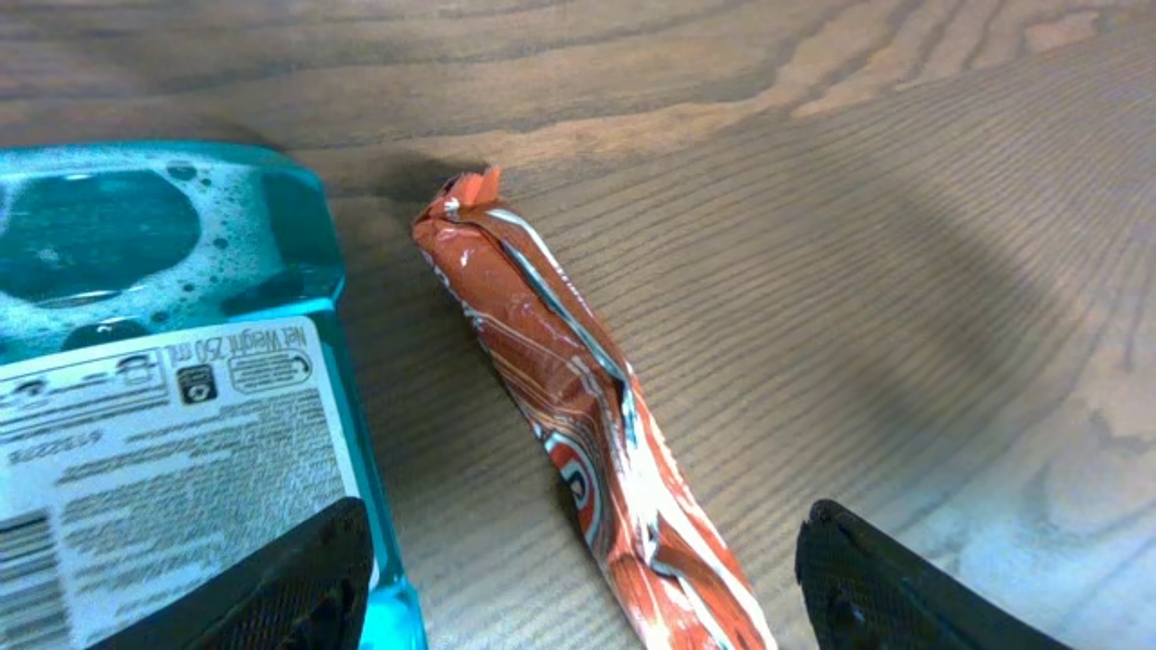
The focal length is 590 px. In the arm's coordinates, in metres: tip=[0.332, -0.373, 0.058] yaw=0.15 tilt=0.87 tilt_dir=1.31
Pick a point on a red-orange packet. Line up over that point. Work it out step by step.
Red-orange packet: at (669, 562)
Spot straight below the gripper: (473, 526)
Gap right in the image ~ 0.040 m
Gap up in the image ~ -0.007 m
Image right, in the arm's axes = (cos(yaw), sin(yaw)) = (cos(0.15), sin(0.15)) = (0.989, 0.149)
Image up, in the arm's axes = (-sin(yaw), cos(yaw)) = (-0.149, 0.989)
Move = gap right * image right + gap up * image up = 0.040 * (0.989, 0.149) + (-0.007) * (-0.149, 0.989) = (0.041, -0.001) m
New position = tip + move = (0.332, -0.373) + (0.041, -0.001) = (0.373, -0.374) m
Length of the move = sqrt(0.041**2 + (-0.001)**2) = 0.041 m
Lined up to begin with (within 0.02 m)? 0.041 >= 0.02, so no
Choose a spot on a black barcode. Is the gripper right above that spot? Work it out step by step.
Black barcode: at (33, 614)
Spot straight below the gripper: (473, 526)
Gap right in the image ~ -0.075 m
Gap up in the image ~ -0.012 m
Image right, in the arm's axes = (cos(yaw), sin(yaw)) = (cos(0.15), sin(0.15)) = (0.989, 0.149)
Image up, in the arm's axes = (-sin(yaw), cos(yaw)) = (-0.149, 0.989)
Move = gap right * image right + gap up * image up = -0.075 * (0.989, 0.149) + (-0.012) * (-0.149, 0.989) = (-0.072, -0.023) m
New position = tip + move = (0.332, -0.373) + (-0.072, -0.023) = (0.260, -0.396) m
Length of the move = sqrt((-0.072)**2 + (-0.023)**2) = 0.076 m
Lined up (within 0.02 m)? 0.076 >= 0.02, so no
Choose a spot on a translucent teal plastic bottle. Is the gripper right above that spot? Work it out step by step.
Translucent teal plastic bottle: at (167, 235)
Spot straight below the gripper: (473, 526)
Gap right in the image ~ -0.069 m
Gap up in the image ~ 0.050 m
Image right, in the arm's axes = (cos(yaw), sin(yaw)) = (cos(0.15), sin(0.15)) = (0.989, 0.149)
Image up, in the arm's axes = (-sin(yaw), cos(yaw)) = (-0.149, 0.989)
Move = gap right * image right + gap up * image up = -0.069 * (0.989, 0.149) + 0.050 * (-0.149, 0.989) = (-0.076, 0.039) m
New position = tip + move = (0.332, -0.373) + (-0.076, 0.039) = (0.256, -0.334) m
Length of the move = sqrt((-0.076)**2 + 0.039**2) = 0.085 m
Lined up (within 0.02 m)? 0.085 >= 0.02, so no
